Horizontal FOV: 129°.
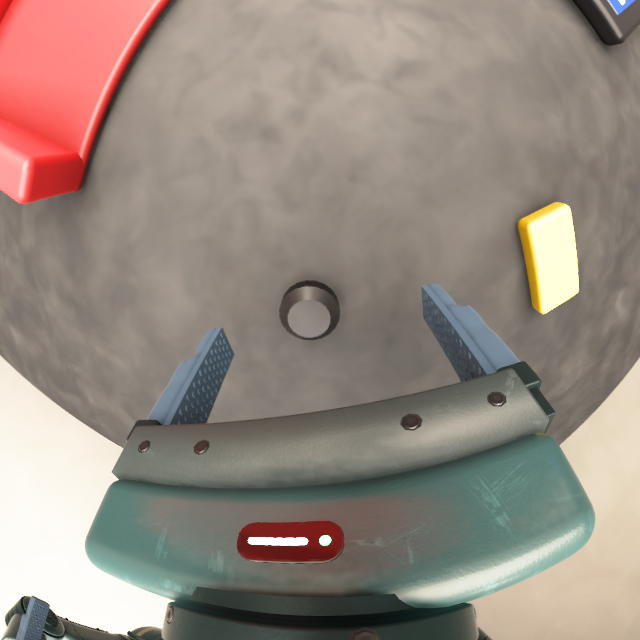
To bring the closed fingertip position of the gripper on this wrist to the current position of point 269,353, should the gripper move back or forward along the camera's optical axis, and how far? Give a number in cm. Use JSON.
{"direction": "forward", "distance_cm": 5.0}

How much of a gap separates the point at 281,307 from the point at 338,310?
35 millimetres

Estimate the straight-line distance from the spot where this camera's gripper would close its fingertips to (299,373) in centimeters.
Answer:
7.3

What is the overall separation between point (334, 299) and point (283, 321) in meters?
0.035

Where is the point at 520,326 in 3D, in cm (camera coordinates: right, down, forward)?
(16.2, 0.5, 19.1)

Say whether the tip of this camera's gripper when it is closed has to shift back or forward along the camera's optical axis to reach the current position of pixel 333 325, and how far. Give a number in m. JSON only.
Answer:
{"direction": "forward", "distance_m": 0.024}

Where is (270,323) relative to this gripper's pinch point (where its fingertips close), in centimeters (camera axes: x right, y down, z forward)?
(-3.5, 0.1, 3.8)

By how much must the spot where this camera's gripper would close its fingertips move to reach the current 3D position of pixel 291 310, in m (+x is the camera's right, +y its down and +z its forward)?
(-0.018, -0.007, 0.015)

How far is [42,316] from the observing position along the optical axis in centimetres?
19.0

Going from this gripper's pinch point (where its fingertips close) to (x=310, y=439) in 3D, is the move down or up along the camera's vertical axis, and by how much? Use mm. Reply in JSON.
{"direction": "down", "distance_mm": 25}

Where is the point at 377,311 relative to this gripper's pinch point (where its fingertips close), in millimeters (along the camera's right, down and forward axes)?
(37, -7, 33)

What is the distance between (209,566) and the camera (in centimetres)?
3.4

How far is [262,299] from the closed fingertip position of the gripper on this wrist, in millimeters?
51

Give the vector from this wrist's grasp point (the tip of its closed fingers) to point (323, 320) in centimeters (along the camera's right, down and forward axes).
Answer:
(0.1, -0.1, 1.8)

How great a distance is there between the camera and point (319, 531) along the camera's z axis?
38 mm

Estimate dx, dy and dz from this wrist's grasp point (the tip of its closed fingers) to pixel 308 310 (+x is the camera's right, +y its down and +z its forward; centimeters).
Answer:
(-0.8, -0.7, 1.5)

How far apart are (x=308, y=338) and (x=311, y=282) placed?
0.036m

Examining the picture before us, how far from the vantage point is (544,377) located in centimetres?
21.9

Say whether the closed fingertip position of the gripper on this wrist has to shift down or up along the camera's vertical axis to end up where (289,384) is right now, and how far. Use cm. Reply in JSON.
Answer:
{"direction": "down", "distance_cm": 4.9}

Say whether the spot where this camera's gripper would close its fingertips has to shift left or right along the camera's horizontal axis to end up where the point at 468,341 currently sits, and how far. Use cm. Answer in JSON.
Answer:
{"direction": "right", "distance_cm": 5.3}
